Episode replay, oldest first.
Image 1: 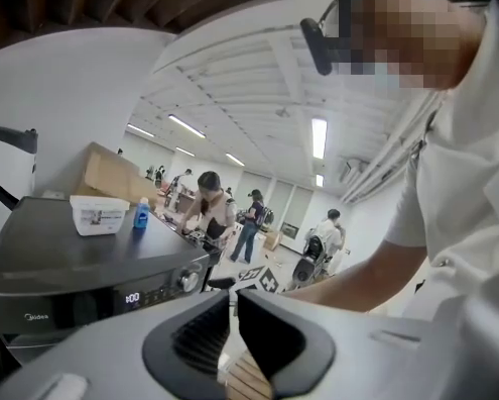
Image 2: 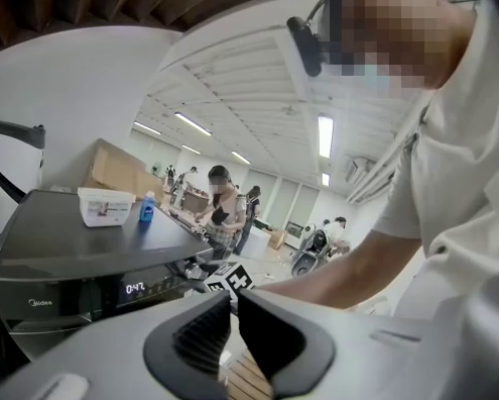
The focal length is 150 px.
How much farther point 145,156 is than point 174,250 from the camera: 4.1 m.
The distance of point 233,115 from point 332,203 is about 3.8 m.
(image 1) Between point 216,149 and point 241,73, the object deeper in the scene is point 216,149.
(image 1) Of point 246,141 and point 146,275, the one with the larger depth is point 246,141.
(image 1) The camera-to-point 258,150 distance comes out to 4.6 m.
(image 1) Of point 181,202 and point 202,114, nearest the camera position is point 202,114.
